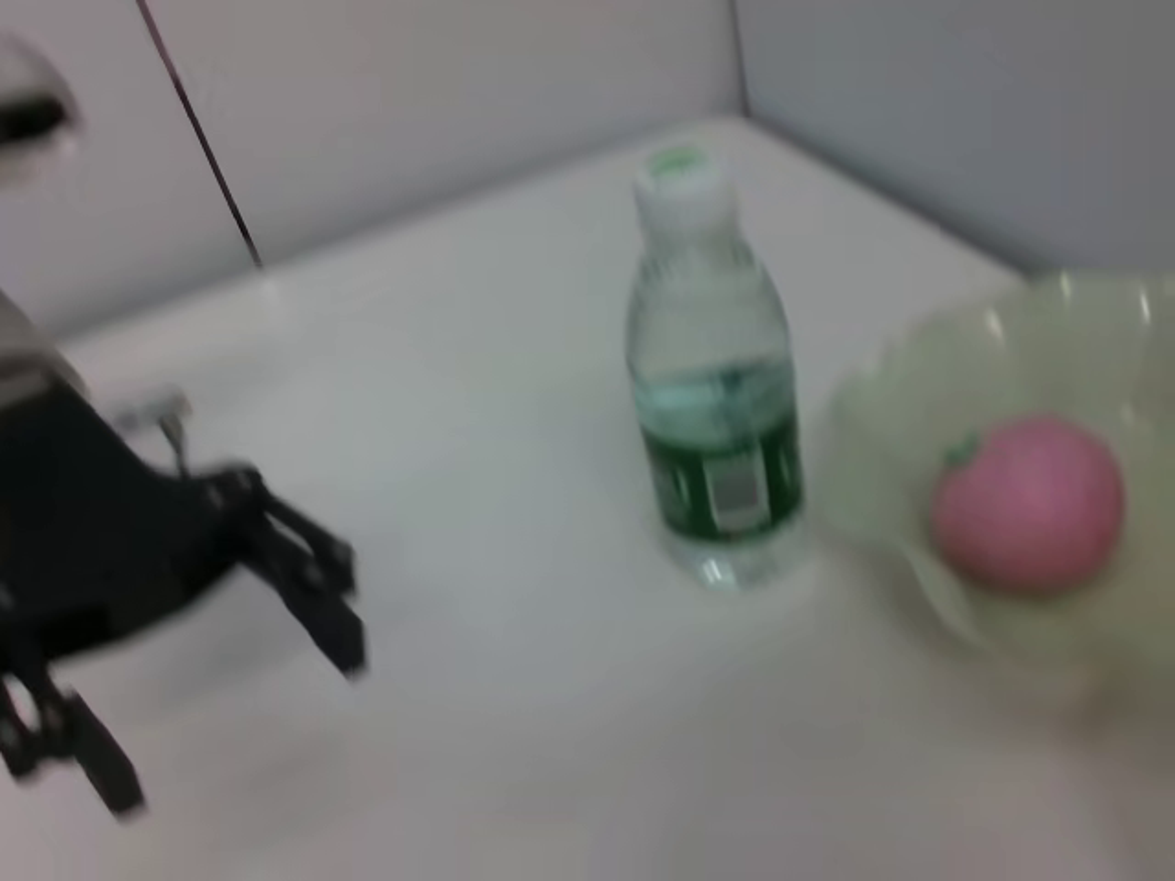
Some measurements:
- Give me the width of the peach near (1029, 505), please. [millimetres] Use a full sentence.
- The peach near (1029, 505) is roughly 66mm across.
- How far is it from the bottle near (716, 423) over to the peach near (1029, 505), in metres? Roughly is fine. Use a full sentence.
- distance from the bottle near (716, 423) to the peach near (1029, 505) is roughly 0.11m
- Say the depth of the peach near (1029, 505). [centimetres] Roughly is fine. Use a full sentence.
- The camera is separated from the peach near (1029, 505) by 38cm.
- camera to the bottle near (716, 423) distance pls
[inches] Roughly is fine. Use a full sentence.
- Along the camera's viewing axis, the bottle near (716, 423) is 15in out.
